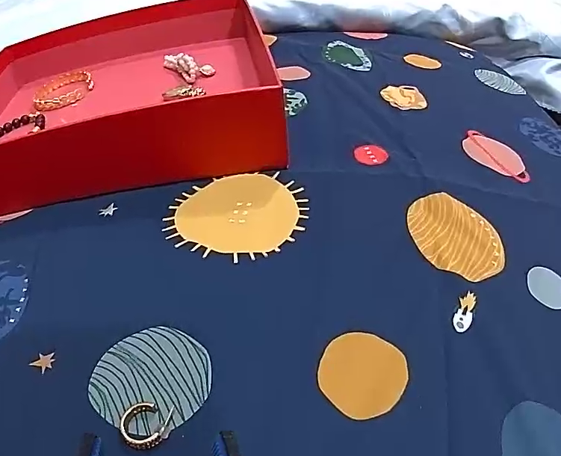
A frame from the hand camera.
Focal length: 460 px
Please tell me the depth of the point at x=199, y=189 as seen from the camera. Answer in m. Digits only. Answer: 0.244
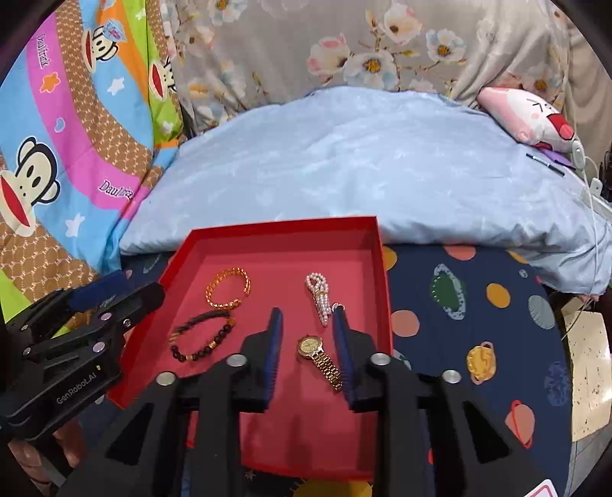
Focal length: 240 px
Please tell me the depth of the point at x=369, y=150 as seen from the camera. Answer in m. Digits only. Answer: 0.419
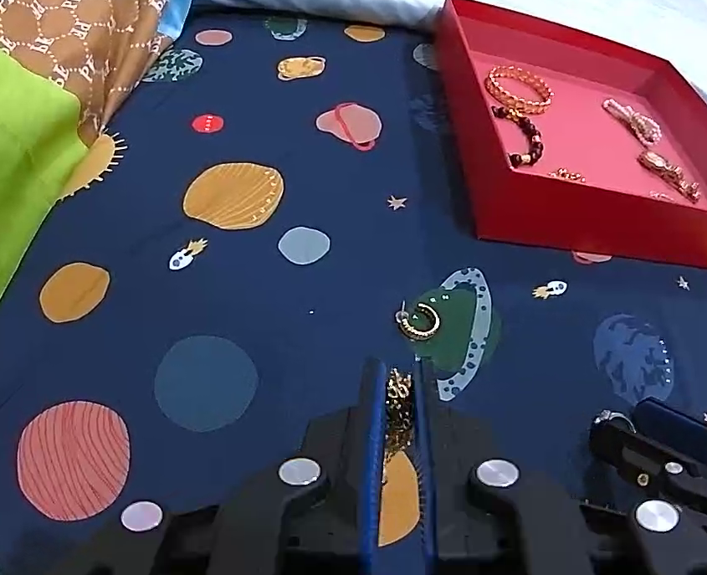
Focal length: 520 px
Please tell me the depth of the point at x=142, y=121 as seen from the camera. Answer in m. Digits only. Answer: 0.287
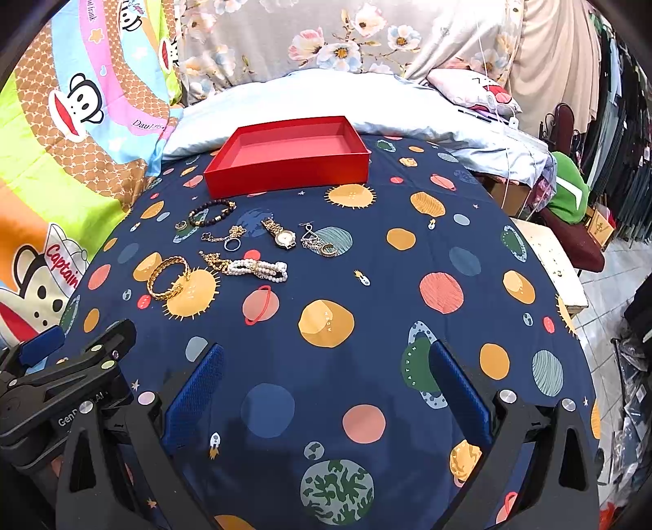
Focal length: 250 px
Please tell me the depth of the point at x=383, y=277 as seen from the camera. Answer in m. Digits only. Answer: 0.240
